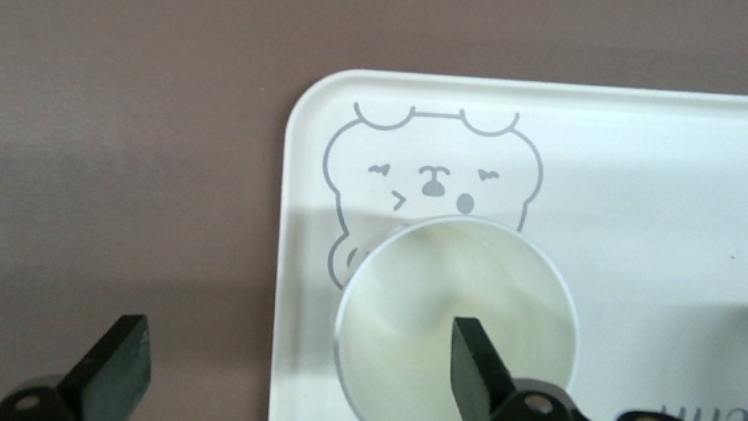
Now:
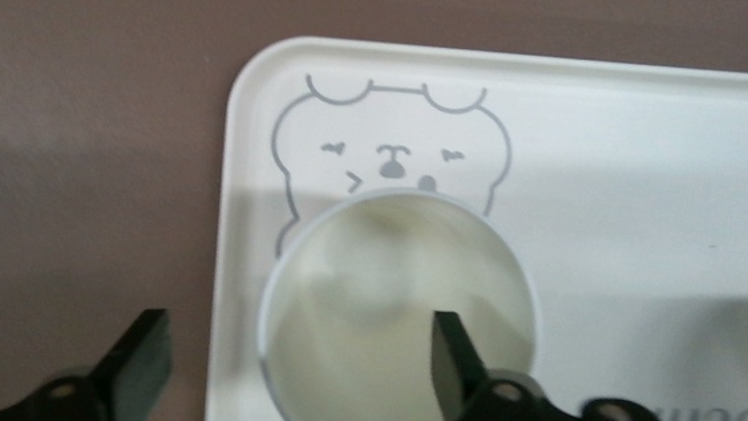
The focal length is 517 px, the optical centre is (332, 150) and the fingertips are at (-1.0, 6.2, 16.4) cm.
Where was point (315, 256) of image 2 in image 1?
[366, 270]
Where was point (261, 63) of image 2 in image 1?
[315, 93]
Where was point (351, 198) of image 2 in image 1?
[396, 215]
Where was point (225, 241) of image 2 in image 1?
[283, 255]
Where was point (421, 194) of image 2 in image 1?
[461, 211]
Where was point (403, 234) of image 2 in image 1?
[445, 248]
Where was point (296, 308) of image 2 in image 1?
[351, 316]
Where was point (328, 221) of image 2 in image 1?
[377, 237]
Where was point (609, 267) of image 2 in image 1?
[635, 278]
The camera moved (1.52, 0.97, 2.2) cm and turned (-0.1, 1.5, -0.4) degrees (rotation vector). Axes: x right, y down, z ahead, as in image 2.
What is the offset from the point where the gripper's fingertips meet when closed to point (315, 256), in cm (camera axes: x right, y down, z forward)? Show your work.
Match in image 1: (366, 270)
Lens distortion: small
Without the rotation = (366, 270) rotated by (0.1, -1.5, 0.4) degrees = (352, 269)
Disparity in x = 352 − 315 = 37 px
Pixels from centre = 352 − 332 = 20 px
Depth = (focal length × move right − pixels from centre × move ahead) ÷ disparity = (517 × 1.52 − 20 × 2.2) ÷ 37 = (785.84 − 44) ÷ 37 = 741.84 ÷ 37 = 20.0 cm
Right of the camera = (x − centre x) × depth ÷ focal length = (315 − 332) × 20.0 ÷ 517 = -0.7 cm
Down from the camera = (y − centre y) × depth ÷ focal length = (256 − 150) × 20.0 ÷ 517 = 4.1 cm
Offset = (right, down, depth) − fingertips = (-0.7, 4.1, 20.0) − (-1.0, 6.2, 16.4) = (0.3, -2.1, 3.6) cm
Between the fingers? no
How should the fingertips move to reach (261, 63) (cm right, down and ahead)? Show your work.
Match in image 1: (315, 93)
Lens distortion: small
Without the rotation = (315, 93) rotated by (0.1, -1.5, 0.4) degrees = (302, 92)
Disparity in x = 302 − 261 = 41 px
Pixels from centre = 302 − 332 = -30 px
Depth = (focal length × move right − pixels from centre × move ahead) ÷ disparity = (517 × 1.52 − (-30) × 2.2) ÷ 41 = (785.84 − (-66)) ÷ 41 = 851.84 ÷ 41 = 20.8 cm
Right of the camera = (x − centre x) × depth ÷ focal length = (261 − 332) × 20.8 ÷ 517 = -2.9 cm
Down from the camera = (y − centre y) × depth ÷ focal length = (63 − 150) × 20.8 ÷ 517 = -3.5 cm
Offset = (right, down, depth) − fingertips = (-2.9, -3.5, 20.8) − (-1.0, 6.2, 16.4) = (-1.9, -9.7, 4.4) cm
Between the fingers? no
